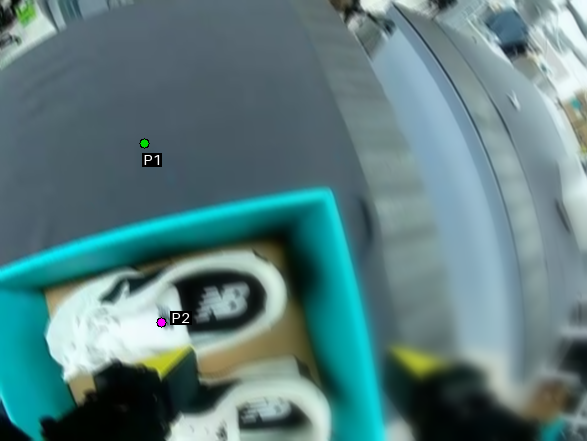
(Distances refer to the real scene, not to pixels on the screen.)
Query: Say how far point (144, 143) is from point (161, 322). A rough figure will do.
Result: 25 centimetres
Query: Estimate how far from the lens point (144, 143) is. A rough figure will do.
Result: 31 centimetres
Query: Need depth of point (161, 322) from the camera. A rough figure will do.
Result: 19 centimetres
